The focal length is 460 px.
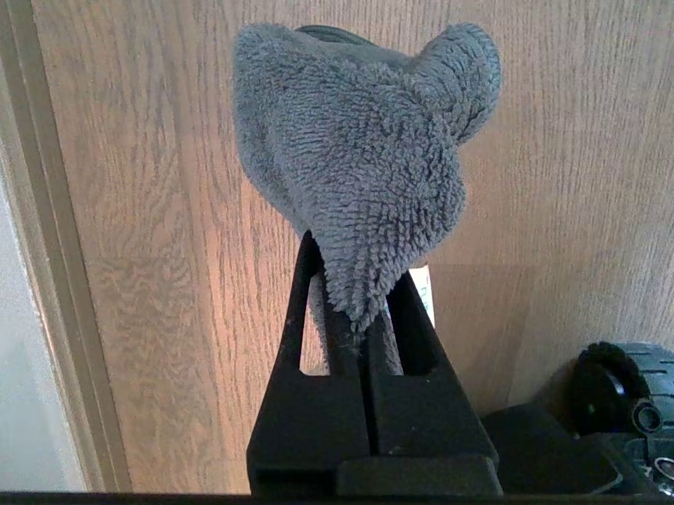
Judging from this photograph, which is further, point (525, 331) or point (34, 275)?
point (525, 331)

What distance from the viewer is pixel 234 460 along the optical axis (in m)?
0.596

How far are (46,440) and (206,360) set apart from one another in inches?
7.13

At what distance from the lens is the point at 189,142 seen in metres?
0.437

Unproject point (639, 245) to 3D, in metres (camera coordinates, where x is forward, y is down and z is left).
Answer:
(0.506, -0.008, -0.322)

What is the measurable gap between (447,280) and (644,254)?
0.698ft

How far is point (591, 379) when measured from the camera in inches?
20.09

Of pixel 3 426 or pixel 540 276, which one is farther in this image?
pixel 540 276

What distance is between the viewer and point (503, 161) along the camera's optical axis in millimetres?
465

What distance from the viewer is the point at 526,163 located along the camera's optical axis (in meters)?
0.467

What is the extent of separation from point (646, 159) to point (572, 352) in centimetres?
22.9

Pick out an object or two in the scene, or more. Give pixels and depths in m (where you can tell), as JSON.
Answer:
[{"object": "white tag", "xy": [423, 294]}, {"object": "skirting", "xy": [47, 246], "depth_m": 0.426}]

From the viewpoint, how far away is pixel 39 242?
41.7 cm

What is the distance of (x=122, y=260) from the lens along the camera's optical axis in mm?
477

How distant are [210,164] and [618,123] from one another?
399 mm

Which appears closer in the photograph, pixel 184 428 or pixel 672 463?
pixel 672 463

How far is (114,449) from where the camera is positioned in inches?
22.00

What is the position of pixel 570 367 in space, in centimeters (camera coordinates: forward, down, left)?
(56.4, 13.9, -28.0)
